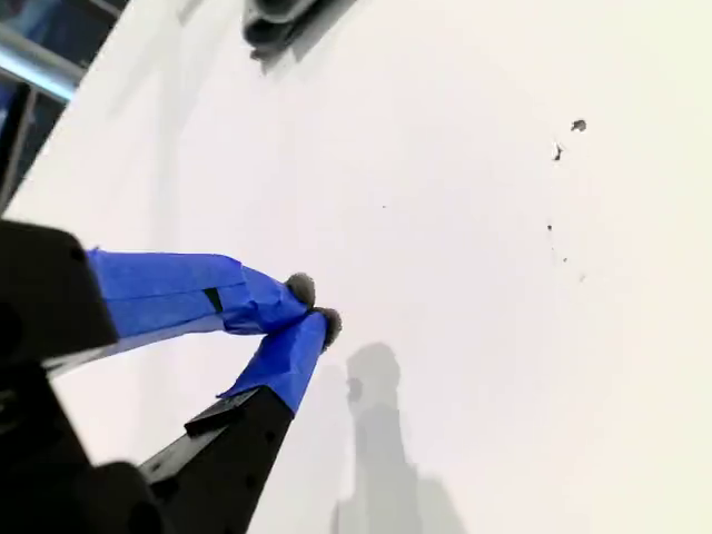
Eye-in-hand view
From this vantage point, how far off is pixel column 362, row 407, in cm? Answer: around 13.0 cm
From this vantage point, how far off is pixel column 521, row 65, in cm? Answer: around 12.9 cm
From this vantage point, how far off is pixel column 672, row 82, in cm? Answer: around 10.1 cm
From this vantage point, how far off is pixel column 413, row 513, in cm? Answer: around 11.1 cm
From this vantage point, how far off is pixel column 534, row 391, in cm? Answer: around 10.1 cm
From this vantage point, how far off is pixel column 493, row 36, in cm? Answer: around 13.9 cm
